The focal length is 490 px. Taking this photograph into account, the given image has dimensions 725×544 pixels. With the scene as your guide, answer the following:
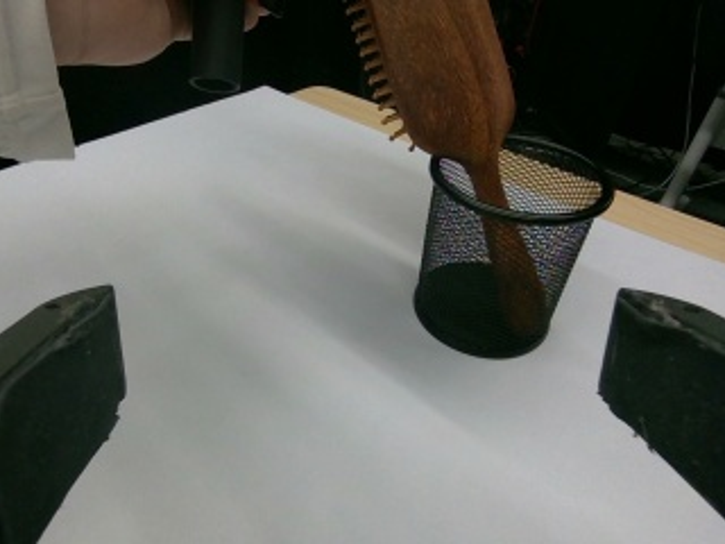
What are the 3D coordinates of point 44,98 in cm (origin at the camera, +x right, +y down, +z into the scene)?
(-11.1, -6.0, 16.1)

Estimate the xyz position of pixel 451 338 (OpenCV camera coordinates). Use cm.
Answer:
(5.1, 3.8, 28.9)

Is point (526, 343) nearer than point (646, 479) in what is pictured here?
No

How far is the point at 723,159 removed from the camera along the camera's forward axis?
169.1 centimetres

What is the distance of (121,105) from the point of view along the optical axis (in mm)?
760

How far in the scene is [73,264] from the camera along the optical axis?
328 mm

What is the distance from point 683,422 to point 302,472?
7.16 inches

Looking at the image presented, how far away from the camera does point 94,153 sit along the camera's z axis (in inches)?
17.74

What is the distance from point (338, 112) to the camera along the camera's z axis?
594 millimetres

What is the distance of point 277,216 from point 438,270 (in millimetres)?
162

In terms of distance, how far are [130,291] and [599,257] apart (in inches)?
12.91

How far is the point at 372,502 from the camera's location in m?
0.22

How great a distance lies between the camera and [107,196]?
1.297 ft

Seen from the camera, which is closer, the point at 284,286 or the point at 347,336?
the point at 347,336

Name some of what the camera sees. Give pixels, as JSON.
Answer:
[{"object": "mesh cup", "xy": [504, 273]}]

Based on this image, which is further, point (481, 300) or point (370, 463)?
point (481, 300)

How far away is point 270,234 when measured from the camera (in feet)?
1.21

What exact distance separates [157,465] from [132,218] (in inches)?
8.62
